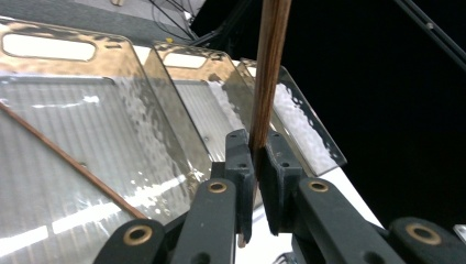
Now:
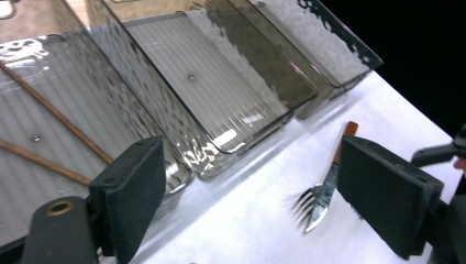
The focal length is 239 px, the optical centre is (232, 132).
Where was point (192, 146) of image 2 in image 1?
hidden
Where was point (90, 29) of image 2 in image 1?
[138, 81]
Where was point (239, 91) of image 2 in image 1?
hidden
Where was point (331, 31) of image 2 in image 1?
[312, 127]
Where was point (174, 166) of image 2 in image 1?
hidden
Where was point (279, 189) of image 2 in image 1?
[259, 249]
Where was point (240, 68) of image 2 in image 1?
hidden
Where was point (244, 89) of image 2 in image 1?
hidden
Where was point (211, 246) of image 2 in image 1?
out of view
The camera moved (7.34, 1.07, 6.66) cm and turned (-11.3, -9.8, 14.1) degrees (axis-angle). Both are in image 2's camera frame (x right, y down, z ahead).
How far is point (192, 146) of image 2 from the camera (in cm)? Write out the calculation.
Match in image 1: hidden, so can't triangulate
Estimated depth ~ 23.2 cm
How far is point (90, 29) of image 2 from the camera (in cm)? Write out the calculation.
Match in image 1: (138, 81)
Lens distortion: small
With the camera's turn undone = (138, 81) rotated by (11.3, 9.8, -14.1) degrees = (164, 54)
Parallax in x = 164 - 90 = 74 px
Pixels from centre = 164 - 232 = -68 px
Depth = (focal length * move right - pixels from centre * move ahead) / parallax = (239 * 7.34 - (-68) * 6.66) / 74 = (1754.26 - (-452.88)) / 74 = 2207.14 / 74 = 29.8 cm
